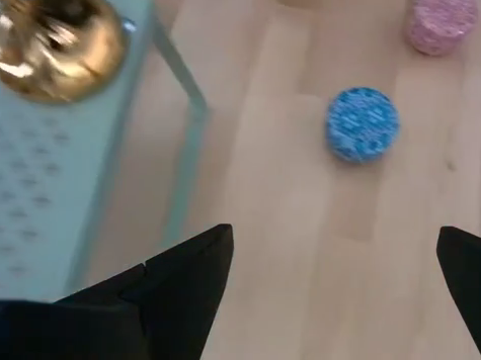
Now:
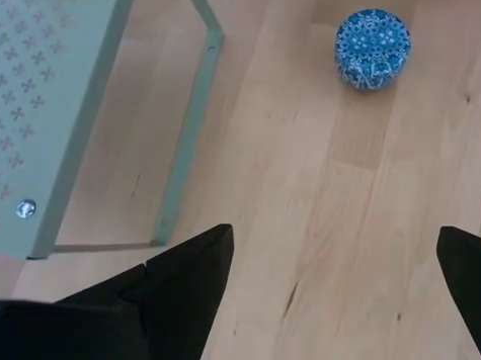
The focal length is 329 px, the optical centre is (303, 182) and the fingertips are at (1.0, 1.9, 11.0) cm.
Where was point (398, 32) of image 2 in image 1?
[386, 111]
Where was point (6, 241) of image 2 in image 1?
out of view
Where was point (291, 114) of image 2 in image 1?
[283, 187]
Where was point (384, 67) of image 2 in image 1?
[376, 145]
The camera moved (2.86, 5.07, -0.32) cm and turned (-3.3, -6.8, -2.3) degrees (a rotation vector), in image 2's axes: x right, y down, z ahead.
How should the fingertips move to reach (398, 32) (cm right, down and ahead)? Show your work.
Match in image 1: (386, 111)
Lens distortion: small
Corrected for the turn = (386, 111) rotated by (3.3, 6.8, 2.3) degrees = (434, 92)
Shift in y = 92 - 32 = 60 px
Pixels from centre = 92 - 182 = -90 px
Depth = (focal length · move down - pixels from centre · move ahead) / shift = (329 · 5.07 - (-90) · (-0.32)) / 60 = (1668.03 - 28.8) / 60 = 1639.23 / 60 = 27.3 cm
Right of the camera = (x - centre x) · depth / focal length = (398 - 303) · 27.3 / 329 = 7.9 cm
Down from the camera = (y - centre y) · depth / focal length = (32 - 182) · 27.3 / 329 = -12.4 cm
Offset = (right, down, depth) - fingertips = (7.9, -12.4, 27.3) - (1.0, 1.9, 11.0) = (6.9, -14.3, 16.3) cm
Is that point where the fingertips would close? no
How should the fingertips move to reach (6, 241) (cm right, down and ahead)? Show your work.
Match in image 1: out of view, so can't triangulate
Depth ≈ 15.6 cm
Right of the camera ≈ -14.3 cm
Down from the camera ≈ 2.8 cm
Offset = (right, down, depth) - fingertips = (-14.3, 2.8, 15.6) - (1.0, 1.9, 11.0) = (-15.3, 0.9, 4.6) cm
Is that point where the fingertips would close? no
